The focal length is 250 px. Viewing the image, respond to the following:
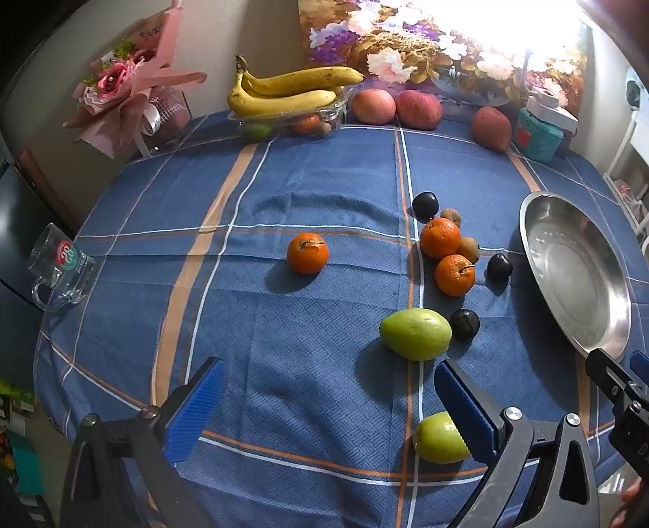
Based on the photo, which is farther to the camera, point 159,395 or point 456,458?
point 159,395

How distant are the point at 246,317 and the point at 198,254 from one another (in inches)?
3.98

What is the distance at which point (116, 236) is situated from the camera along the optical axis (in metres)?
0.289

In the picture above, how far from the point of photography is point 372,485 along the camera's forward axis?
13.7cm

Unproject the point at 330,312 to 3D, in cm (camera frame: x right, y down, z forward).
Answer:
(0.2, 2.3, 20.7)

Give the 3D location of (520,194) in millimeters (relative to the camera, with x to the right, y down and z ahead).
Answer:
(266, -126, 253)

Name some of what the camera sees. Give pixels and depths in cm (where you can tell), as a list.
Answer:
- bouquet (130, 89)
- teal box (539, 135)
- glass mug (61, 267)
- green fruit (415, 333): 16.4 cm

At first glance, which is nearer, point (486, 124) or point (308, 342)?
point (308, 342)

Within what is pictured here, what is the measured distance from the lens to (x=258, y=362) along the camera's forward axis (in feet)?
0.627

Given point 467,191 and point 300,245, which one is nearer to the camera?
point 300,245

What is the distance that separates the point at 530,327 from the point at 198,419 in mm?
266

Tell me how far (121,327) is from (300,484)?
255 mm

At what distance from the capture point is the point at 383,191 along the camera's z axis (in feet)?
0.878

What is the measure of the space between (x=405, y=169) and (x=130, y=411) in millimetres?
423

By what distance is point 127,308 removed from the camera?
0.226m

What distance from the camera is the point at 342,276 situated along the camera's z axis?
8.75 inches

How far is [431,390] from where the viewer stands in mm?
170

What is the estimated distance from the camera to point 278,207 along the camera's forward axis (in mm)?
266
